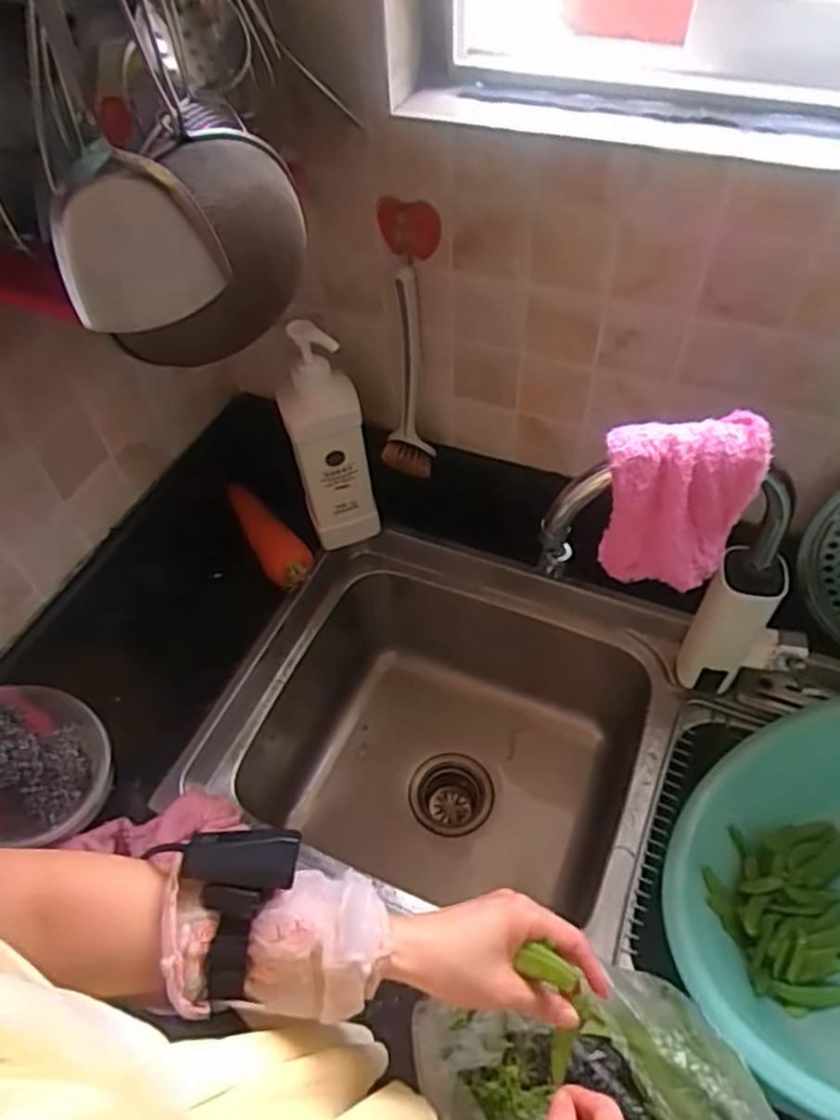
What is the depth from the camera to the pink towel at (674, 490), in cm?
54.4
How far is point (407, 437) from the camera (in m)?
0.739
